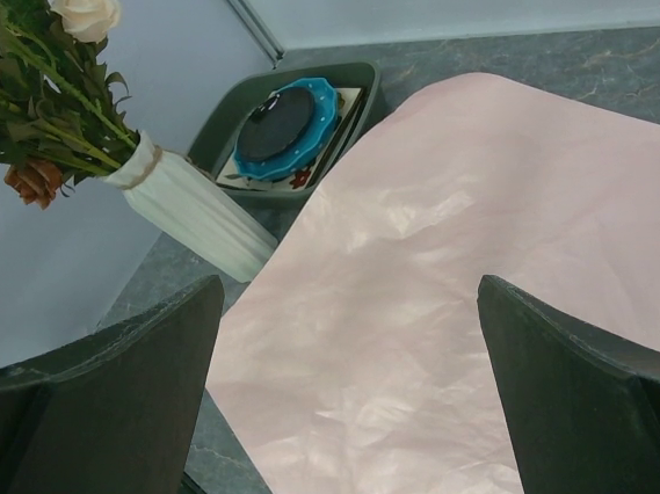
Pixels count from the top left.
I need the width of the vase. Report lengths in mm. 79
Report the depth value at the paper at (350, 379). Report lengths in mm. 481
